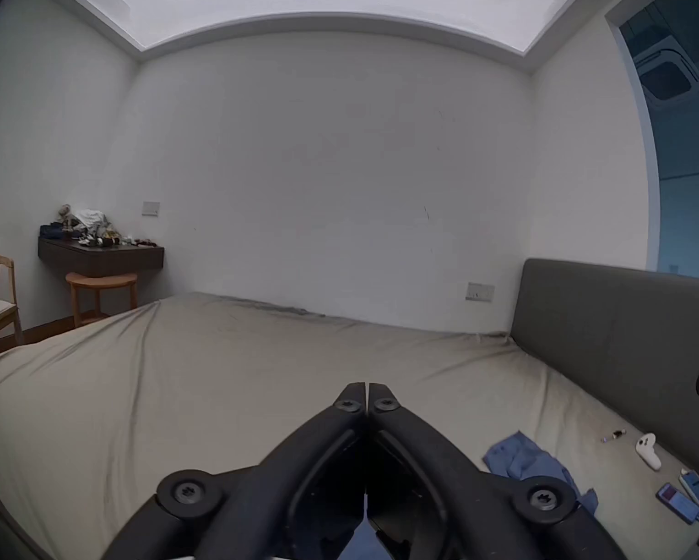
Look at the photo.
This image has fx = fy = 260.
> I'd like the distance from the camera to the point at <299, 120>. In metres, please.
1.325
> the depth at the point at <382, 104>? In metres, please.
1.285
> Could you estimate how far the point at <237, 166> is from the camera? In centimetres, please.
137.8
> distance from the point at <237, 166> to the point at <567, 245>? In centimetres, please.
187.5
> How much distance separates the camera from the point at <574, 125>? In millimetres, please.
856
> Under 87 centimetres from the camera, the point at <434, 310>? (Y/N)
N
